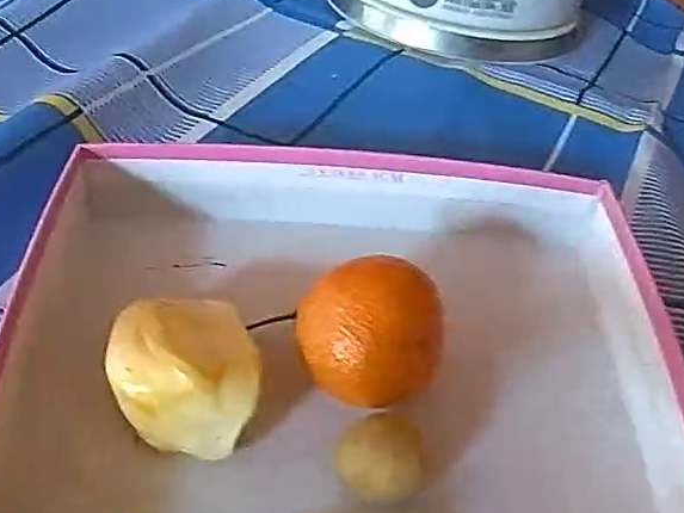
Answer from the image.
**how far and which way, in camera directions (left/right, up/down, forward/back), is the white tray seen at 560,410 from the peeled yellow fruit seen at 183,362?
a. left: 11 cm; down: 2 cm; forward: 4 cm
b. right: 11 cm; down: 2 cm; forward: 4 cm**
b

**Is a gripper opening of 6.5 cm wide enough to fit around the peeled yellow fruit seen at 183,362?
a. No
b. Yes**
b

